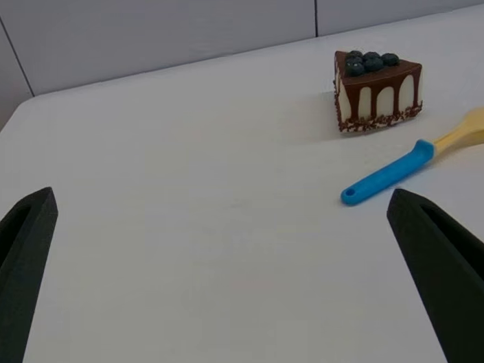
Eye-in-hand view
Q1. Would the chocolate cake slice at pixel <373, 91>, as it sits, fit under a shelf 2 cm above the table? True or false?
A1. False.

